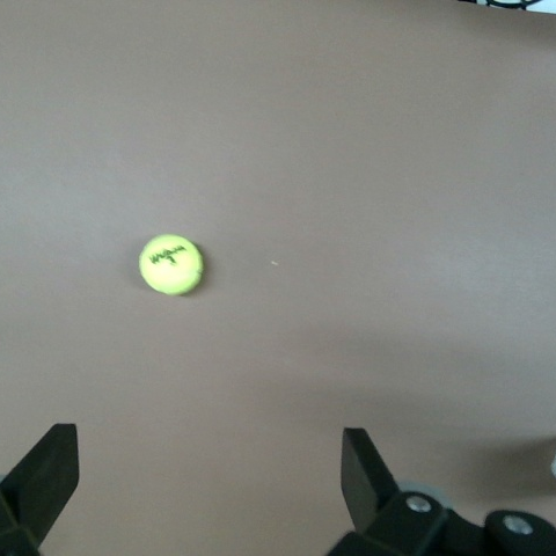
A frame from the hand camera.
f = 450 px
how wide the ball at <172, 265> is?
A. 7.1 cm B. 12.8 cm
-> A
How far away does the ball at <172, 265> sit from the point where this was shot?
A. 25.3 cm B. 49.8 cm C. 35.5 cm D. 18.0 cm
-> B
